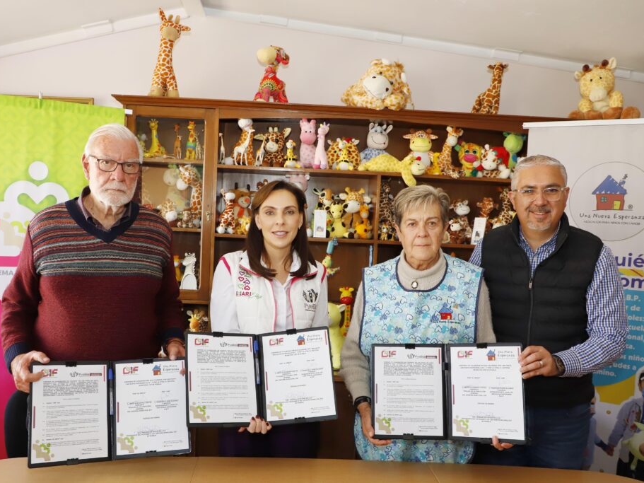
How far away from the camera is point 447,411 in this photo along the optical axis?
1.54 meters

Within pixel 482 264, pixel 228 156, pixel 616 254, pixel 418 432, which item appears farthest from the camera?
pixel 228 156

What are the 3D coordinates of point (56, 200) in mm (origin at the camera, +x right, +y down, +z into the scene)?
(-1468, -227, 2911)

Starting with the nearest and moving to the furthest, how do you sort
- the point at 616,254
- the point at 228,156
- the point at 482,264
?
the point at 482,264, the point at 616,254, the point at 228,156

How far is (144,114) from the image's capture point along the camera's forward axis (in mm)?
3209

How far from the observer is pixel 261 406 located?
1.57 meters

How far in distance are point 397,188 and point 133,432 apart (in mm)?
2525

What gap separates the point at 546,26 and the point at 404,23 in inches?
34.0

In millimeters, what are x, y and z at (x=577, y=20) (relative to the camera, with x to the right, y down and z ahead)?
(1453, -1255, 3001)

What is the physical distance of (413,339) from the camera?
169 cm

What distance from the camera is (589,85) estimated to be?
3277mm

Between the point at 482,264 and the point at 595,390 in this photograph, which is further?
the point at 595,390

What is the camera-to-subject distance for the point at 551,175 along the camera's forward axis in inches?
71.9

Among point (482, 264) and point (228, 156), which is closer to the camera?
point (482, 264)

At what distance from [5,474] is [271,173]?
2.32 meters

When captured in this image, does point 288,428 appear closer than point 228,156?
Yes

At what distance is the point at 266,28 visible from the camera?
367cm

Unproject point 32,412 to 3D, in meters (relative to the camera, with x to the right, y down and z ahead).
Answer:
(-0.78, 0.46, 1.43)

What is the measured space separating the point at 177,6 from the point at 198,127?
959 millimetres

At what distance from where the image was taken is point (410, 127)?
3555 mm

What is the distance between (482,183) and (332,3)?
1.53 metres

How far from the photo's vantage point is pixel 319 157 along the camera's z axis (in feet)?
11.0

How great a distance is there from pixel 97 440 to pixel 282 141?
2337 mm
